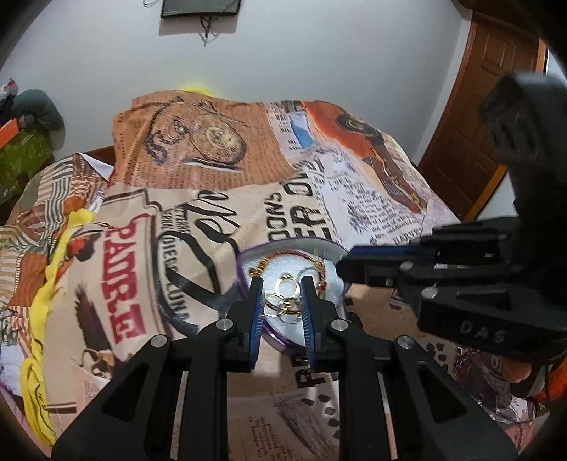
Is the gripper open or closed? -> The gripper is open, with a gap between its two black fingers.
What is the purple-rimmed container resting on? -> The patterned fabric-covered seat
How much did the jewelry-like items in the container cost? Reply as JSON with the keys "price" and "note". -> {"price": null, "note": "The price can't be told from the photo."}
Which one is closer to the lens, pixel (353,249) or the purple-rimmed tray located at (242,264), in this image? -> pixel (353,249)
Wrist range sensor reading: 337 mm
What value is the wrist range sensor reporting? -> 337 mm
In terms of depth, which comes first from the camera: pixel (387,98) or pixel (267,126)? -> pixel (267,126)
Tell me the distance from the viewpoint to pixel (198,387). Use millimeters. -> 48 millimetres
